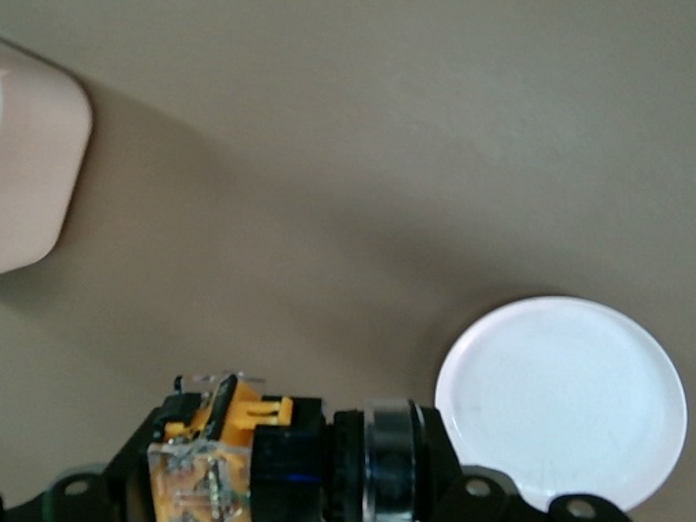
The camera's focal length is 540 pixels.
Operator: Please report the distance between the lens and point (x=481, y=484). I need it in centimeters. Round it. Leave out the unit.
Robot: 11
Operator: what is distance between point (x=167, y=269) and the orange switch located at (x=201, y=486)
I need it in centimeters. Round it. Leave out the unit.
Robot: 41
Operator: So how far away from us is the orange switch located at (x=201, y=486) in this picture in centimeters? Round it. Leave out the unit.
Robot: 13
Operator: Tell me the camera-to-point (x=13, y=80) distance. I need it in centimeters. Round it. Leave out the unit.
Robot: 39
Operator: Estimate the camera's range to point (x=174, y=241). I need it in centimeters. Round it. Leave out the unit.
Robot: 50
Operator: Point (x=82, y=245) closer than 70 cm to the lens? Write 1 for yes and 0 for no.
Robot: 1
